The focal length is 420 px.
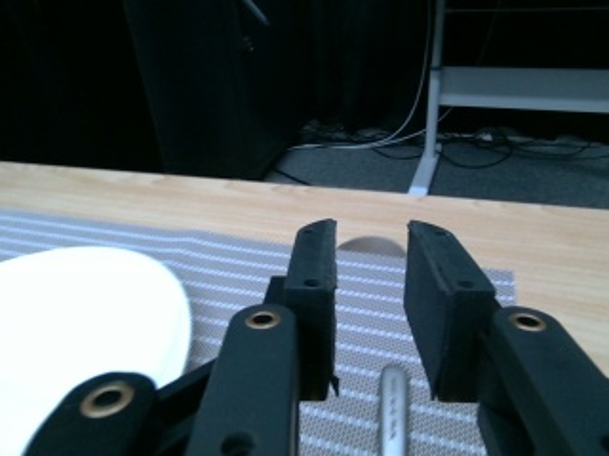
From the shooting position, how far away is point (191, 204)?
35.4cm

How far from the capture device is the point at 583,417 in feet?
0.159

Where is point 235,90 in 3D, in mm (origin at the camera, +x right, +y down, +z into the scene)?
(-223, -450, 1366)

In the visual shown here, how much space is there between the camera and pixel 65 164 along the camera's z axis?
54.14 inches

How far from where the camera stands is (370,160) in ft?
5.595

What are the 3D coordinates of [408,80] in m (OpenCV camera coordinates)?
(0.442, -0.626, 1.720)

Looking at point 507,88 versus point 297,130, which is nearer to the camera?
point 507,88

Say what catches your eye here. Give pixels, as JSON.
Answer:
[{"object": "metal handle", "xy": [392, 407]}]

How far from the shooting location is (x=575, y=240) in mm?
257

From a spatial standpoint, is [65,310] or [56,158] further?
[56,158]

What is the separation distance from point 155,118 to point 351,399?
4.234ft

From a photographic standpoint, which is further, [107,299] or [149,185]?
[149,185]

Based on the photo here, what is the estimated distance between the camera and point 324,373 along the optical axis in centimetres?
7.9

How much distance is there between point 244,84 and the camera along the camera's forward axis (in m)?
1.386

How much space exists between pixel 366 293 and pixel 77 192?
29.8 cm

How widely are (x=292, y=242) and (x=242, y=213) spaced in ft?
0.195

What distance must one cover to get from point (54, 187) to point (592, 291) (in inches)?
17.69

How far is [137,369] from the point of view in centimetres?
21.0
